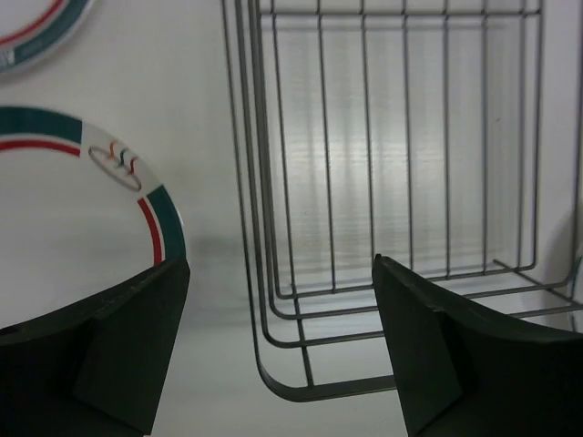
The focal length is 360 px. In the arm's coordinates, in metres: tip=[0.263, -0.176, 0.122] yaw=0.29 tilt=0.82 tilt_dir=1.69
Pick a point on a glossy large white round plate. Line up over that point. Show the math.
Glossy large white round plate: at (92, 218)
Where the gripper would land: (256, 233)
Offset right in the picture ≈ -0.113 m
Offset up in the picture ≈ 0.014 m
Picture right, in the arm's axes = (cos(yaw), sin(yaw)) = (cos(0.29), sin(0.29)) = (0.958, 0.286)
Picture up, in the arm's axes = (-sin(yaw), cos(yaw)) = (-0.286, 0.958)
Move = offset right × picture right + offset up × picture up = -0.113 × (0.958, 0.286) + 0.014 × (-0.286, 0.958) = (-0.112, -0.019) m
Target = tip + move = (0.263, -0.176) + (-0.112, -0.019) = (0.151, -0.195) m
Length of the move = √((-0.112)² + (-0.019)²) = 0.114 m
Lined up to begin with (within 0.02 m)? 0.114 ≥ 0.02, so no
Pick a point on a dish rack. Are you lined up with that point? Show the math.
Dish rack: at (387, 127)
Where the gripper would land: (256, 233)
Offset right in the picture ≈ 0.101 m
Offset up in the picture ≈ 0.078 m
Picture right, in the arm's axes = (cos(yaw), sin(yaw)) = (cos(0.29), sin(0.29)) = (0.958, 0.286)
Picture up, in the arm's axes = (-sin(yaw), cos(yaw)) = (-0.286, 0.958)
Move = offset right × picture right + offset up × picture up = 0.101 × (0.958, 0.286) + 0.078 × (-0.286, 0.958) = (0.074, 0.104) m
Target = tip + move = (0.263, -0.176) + (0.074, 0.104) = (0.337, -0.072) m
Length of the move = √(0.074² + 0.104²) = 0.128 m
Lined up (within 0.02 m)? 0.128 ≥ 0.02, so no
